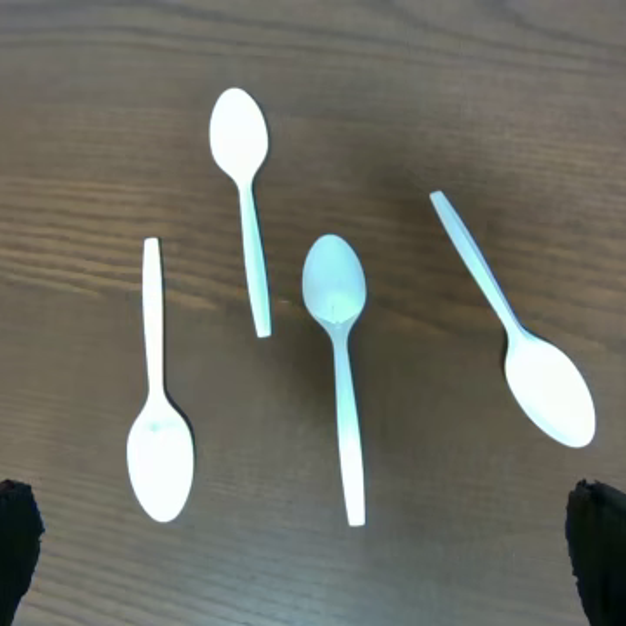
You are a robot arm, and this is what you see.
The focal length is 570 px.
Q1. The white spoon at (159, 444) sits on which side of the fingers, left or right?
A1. Left

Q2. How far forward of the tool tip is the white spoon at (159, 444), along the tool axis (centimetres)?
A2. 18.2 cm

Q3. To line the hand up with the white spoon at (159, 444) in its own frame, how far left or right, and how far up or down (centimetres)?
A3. Left: 7.6 cm, down: 13.3 cm

